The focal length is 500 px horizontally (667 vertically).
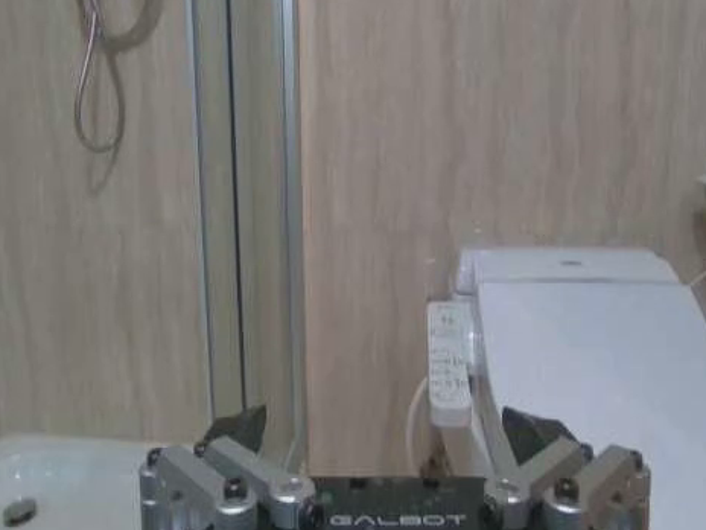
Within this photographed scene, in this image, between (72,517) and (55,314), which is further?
(55,314)

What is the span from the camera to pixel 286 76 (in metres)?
1.206

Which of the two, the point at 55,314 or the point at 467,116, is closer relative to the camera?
the point at 467,116

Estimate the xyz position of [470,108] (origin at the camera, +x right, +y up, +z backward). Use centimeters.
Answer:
(28.8, 28.7, -120.0)

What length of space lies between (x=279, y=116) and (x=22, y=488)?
945mm

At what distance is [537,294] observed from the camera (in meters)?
0.893

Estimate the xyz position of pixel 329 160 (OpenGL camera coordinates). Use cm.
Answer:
(-6.0, 19.7, -124.8)

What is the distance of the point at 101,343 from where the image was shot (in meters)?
1.329

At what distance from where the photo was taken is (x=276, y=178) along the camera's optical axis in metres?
1.206

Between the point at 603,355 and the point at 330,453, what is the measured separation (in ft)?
2.440

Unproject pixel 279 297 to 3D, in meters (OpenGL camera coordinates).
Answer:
(-0.182, -0.060, -1.221)

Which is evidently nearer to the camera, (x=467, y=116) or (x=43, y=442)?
(x=467, y=116)

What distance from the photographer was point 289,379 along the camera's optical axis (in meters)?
1.249

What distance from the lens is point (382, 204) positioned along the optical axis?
125.0 cm

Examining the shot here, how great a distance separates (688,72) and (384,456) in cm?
100.4

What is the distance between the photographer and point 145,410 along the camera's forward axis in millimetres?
1338

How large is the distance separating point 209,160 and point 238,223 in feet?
0.308

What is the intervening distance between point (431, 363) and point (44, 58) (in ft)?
3.692

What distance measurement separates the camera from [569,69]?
3.765 feet

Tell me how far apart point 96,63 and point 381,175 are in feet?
2.432

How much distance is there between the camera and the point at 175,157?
125.4 centimetres
